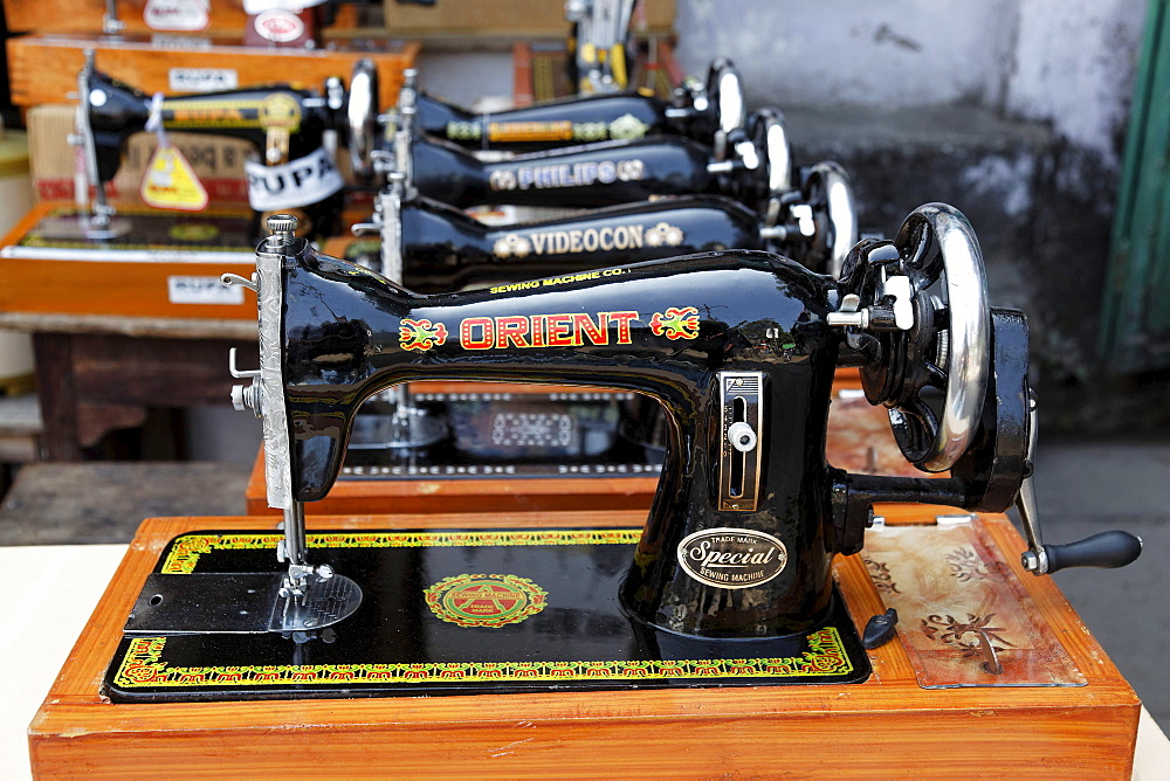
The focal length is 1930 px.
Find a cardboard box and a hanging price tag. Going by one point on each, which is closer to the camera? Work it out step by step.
Cardboard box: pixel (133, 163), depth ≈ 254.9 cm
Hanging price tag: pixel (170, 172), depth ≈ 226.7 cm
Compare the depths: 226.7 < 254.9
Closer to the camera: hanging price tag
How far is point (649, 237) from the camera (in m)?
1.691
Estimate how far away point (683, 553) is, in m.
1.413
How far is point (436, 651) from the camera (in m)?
1.390
